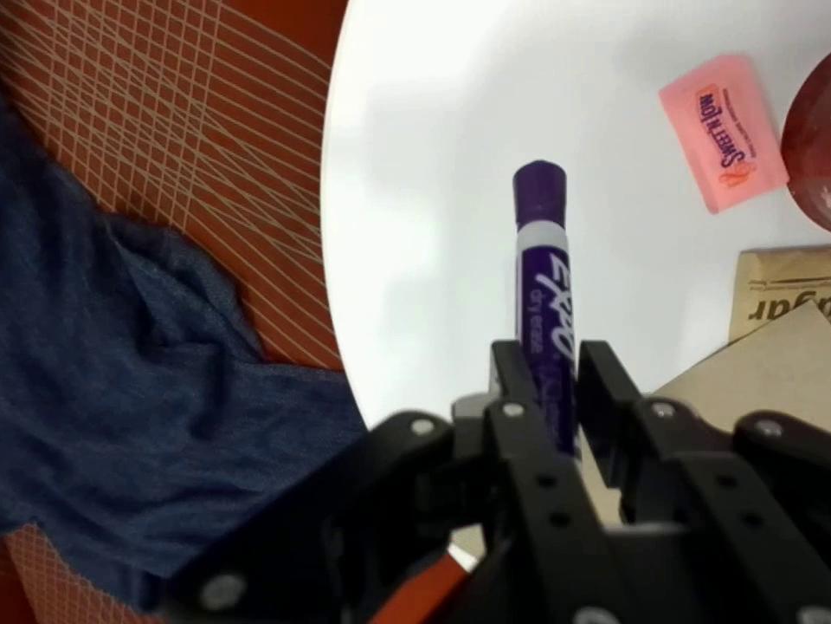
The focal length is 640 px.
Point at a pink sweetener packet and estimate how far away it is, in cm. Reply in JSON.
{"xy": [727, 130], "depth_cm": 27.6}
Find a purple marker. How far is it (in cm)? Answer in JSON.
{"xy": [543, 277], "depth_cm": 18.4}
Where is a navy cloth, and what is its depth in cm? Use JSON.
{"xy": [65, 347], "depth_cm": 59.2}
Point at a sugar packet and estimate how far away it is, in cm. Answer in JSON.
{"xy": [809, 269], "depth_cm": 29.5}
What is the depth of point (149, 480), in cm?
65.5
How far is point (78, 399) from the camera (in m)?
0.608
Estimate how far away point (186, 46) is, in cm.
54.2
